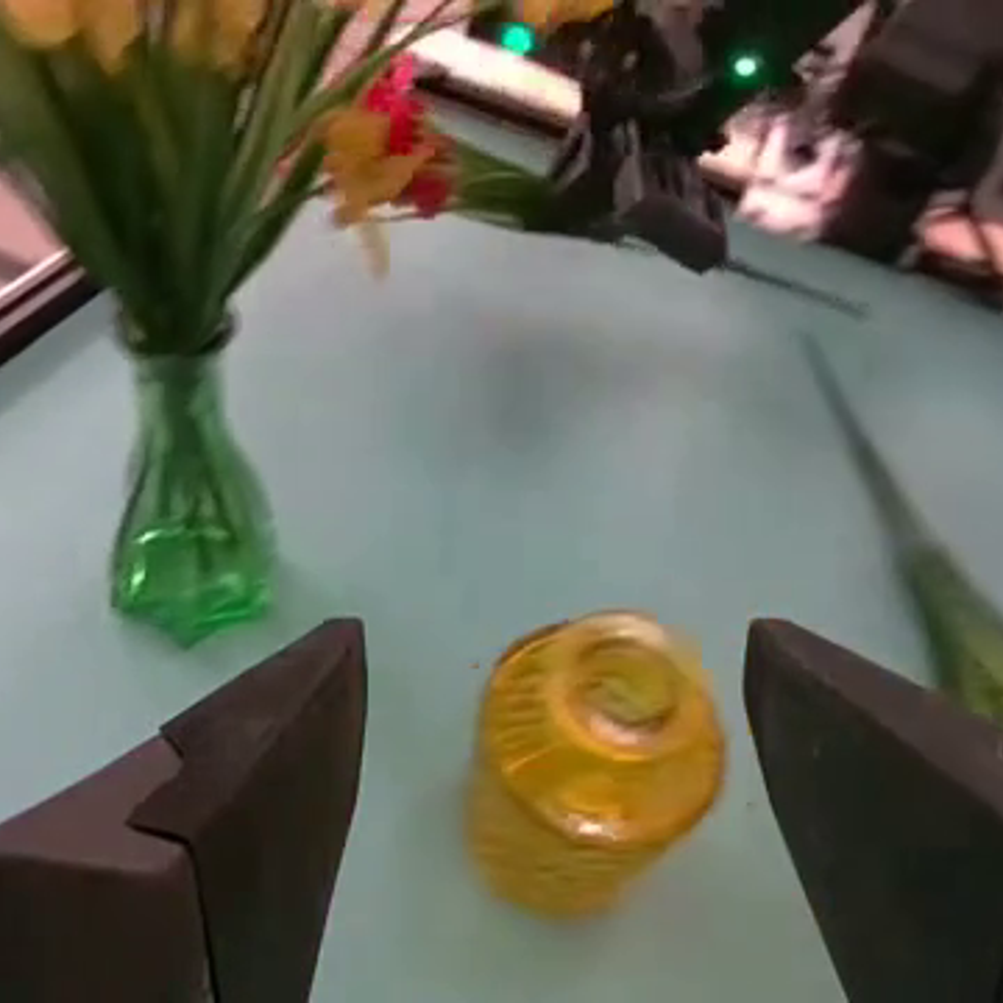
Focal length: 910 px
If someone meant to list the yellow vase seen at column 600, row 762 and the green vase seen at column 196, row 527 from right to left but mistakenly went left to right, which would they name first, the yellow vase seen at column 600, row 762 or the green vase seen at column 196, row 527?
the green vase
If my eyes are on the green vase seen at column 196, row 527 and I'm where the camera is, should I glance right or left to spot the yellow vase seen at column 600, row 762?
right
